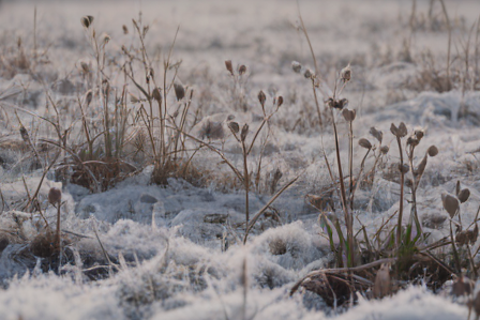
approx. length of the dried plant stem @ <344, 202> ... 0.13 m
